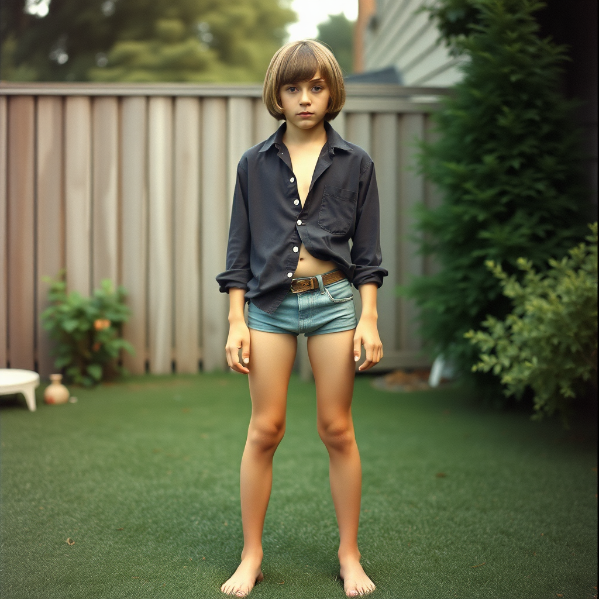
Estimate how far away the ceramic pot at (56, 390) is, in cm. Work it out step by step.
Edges: (56, 373), (56, 404)
Real size ≈ 20.2 cm
Size in the image = 404 − 373 = 31 px
Focal length ≈ 640 px
Distance from the camera = focal length × real size / size in the image = 640 × 20.2 / 31 = 417.0 cm
